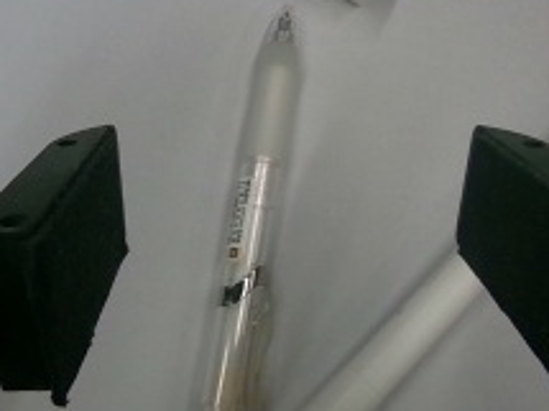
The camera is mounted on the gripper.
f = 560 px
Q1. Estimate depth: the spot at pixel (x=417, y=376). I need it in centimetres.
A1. ~15.7 centimetres

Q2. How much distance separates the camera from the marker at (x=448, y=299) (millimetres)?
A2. ~157 millimetres

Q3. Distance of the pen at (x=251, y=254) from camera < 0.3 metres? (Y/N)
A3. Y

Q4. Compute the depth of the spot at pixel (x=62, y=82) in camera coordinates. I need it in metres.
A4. ~0.172 metres

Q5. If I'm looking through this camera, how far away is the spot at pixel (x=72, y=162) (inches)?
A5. ~3.5 inches

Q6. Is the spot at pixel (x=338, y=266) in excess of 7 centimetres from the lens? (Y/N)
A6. Y

